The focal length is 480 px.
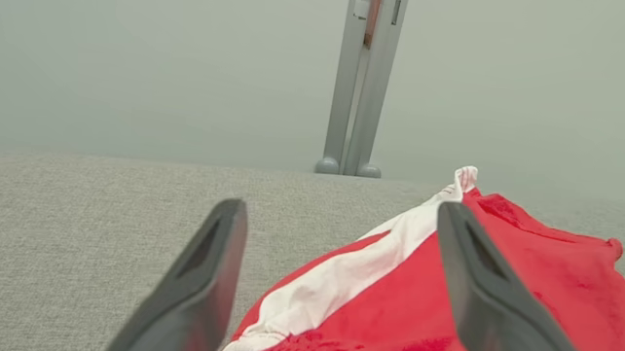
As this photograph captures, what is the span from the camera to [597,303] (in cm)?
28.6

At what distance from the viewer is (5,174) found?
14.69 inches

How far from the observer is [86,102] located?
70.0cm

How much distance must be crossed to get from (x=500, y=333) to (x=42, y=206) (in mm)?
343

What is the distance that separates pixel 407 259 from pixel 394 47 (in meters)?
0.480

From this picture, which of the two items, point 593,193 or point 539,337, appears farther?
point 593,193

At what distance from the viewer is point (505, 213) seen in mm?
406

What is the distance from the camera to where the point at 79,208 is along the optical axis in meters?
0.339

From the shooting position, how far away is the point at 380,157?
2.596ft

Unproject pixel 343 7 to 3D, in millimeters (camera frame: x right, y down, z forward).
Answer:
(45, -240, 683)

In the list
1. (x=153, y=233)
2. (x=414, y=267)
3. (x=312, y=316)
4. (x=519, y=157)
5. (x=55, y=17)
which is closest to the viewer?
(x=312, y=316)

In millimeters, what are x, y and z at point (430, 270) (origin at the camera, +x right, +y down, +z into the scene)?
(74, 59, 291)

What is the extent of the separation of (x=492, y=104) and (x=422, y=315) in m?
0.604

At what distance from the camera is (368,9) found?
688mm

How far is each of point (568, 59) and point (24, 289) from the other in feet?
2.597

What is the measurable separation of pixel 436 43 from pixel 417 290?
1.744ft

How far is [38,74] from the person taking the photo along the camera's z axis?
2.211 ft

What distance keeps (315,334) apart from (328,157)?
1.933ft

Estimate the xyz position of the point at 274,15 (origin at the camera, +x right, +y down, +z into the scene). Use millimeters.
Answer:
(-53, -226, 677)

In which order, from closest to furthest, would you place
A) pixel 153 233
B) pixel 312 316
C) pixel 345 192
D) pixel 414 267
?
pixel 312 316 < pixel 414 267 < pixel 153 233 < pixel 345 192

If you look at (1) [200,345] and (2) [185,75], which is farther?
(2) [185,75]

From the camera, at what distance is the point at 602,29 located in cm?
73.4

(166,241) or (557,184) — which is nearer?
(166,241)
